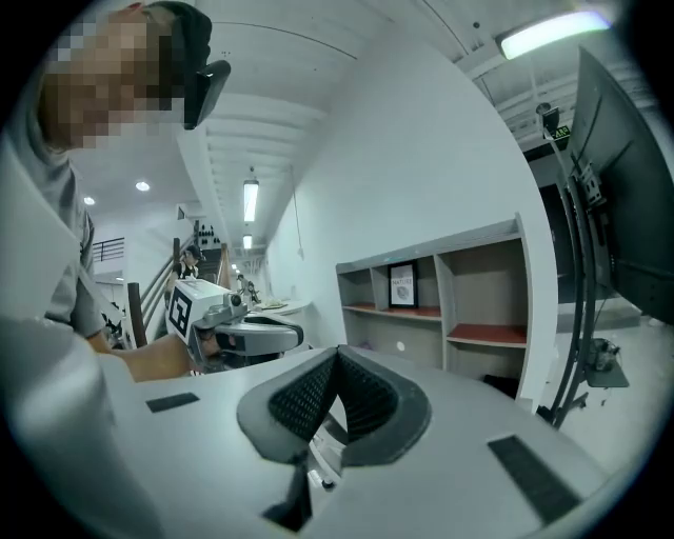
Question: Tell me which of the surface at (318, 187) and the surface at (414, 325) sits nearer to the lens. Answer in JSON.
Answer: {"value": "surface at (414, 325)"}

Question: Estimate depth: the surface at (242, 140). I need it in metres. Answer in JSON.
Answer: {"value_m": 1.37}

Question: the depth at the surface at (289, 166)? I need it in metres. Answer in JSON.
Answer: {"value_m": 2.06}

